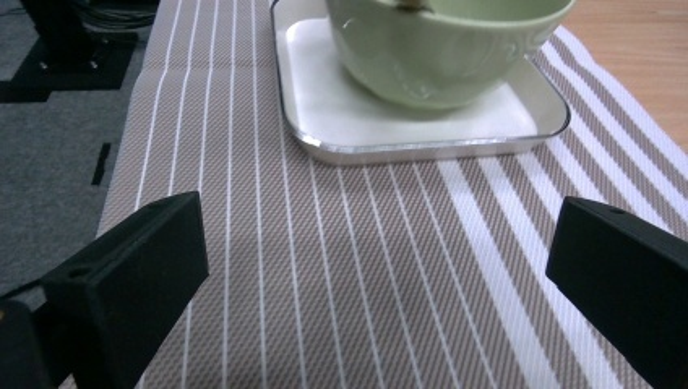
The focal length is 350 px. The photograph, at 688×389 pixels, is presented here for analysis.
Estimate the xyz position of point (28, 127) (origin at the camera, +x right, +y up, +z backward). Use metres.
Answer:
(-0.871, 0.187, -0.964)

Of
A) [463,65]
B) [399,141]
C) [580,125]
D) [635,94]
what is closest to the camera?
[463,65]

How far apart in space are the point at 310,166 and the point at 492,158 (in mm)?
96

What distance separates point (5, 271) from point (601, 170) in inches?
40.11

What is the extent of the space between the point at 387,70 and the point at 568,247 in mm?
111

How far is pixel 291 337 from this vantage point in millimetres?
124

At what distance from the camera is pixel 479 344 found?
128 millimetres

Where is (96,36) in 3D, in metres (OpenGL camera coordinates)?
(-0.853, 0.547, -1.203)

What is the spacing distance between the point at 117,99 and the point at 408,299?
1.206 m

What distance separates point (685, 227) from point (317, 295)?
180mm

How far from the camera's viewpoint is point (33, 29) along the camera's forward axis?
121.8 centimetres

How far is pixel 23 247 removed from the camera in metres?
0.765

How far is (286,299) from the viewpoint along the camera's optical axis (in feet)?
0.432

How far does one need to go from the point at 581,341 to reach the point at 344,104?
0.501 feet

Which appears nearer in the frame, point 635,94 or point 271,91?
point 271,91

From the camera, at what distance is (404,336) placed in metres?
0.127

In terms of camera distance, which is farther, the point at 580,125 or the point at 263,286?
the point at 580,125

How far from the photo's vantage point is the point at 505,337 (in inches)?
5.12

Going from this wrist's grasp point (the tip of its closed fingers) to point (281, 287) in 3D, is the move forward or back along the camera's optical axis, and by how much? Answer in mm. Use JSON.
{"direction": "forward", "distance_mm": 21}

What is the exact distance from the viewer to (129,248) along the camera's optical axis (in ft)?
0.203

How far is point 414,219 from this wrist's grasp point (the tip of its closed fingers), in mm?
50

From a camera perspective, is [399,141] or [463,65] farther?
[399,141]

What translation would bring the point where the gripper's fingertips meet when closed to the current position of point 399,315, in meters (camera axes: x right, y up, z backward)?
(0.011, -0.038, -0.018)

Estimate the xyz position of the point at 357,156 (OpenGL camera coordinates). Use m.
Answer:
(0.006, 0.017, -0.159)

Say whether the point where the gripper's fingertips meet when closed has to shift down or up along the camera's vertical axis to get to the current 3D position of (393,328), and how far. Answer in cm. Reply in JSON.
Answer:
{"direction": "down", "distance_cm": 4.1}

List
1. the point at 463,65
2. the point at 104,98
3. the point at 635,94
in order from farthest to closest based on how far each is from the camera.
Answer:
the point at 104,98 > the point at 635,94 > the point at 463,65

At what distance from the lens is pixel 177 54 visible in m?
0.215
